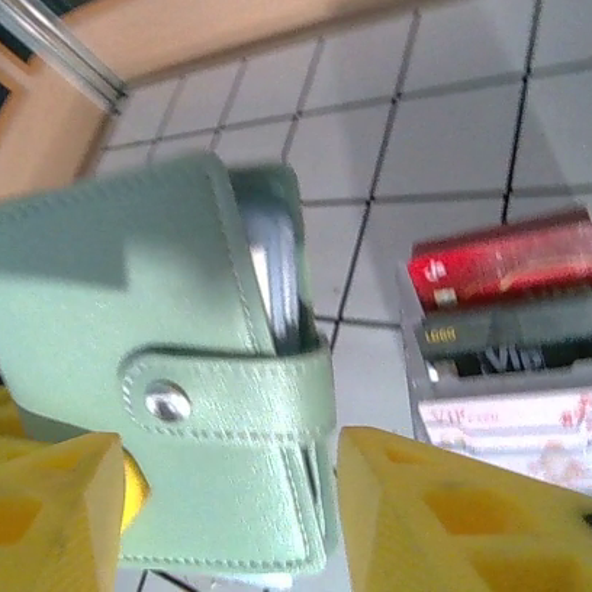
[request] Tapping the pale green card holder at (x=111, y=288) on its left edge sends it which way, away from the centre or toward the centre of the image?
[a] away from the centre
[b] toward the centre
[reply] b
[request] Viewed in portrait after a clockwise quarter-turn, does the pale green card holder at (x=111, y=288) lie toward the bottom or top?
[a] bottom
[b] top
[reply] b
